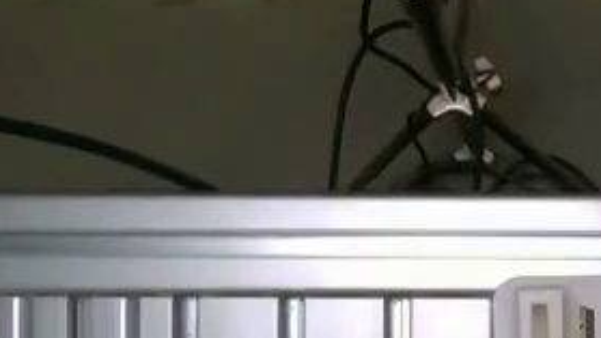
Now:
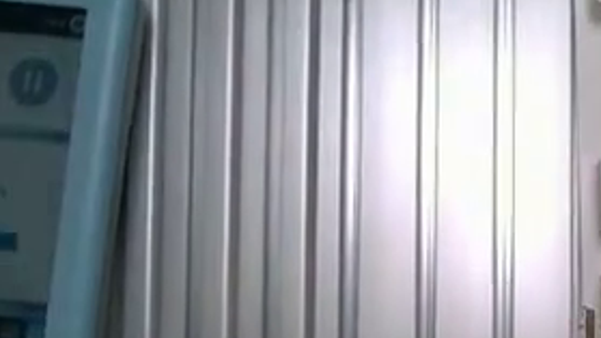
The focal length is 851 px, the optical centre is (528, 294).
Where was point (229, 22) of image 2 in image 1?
out of view
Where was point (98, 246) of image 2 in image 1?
out of view
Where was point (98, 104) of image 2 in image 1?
out of view
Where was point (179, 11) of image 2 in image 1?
out of view
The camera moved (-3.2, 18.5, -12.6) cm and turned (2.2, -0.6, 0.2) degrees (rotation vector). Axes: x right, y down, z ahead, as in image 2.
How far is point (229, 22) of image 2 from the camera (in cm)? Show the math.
In image 1: out of view, so can't triangulate
Estimated depth ≈ 43.7 cm
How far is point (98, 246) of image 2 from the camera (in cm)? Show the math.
In image 1: out of view, so can't triangulate
Estimated depth ≈ 39.9 cm
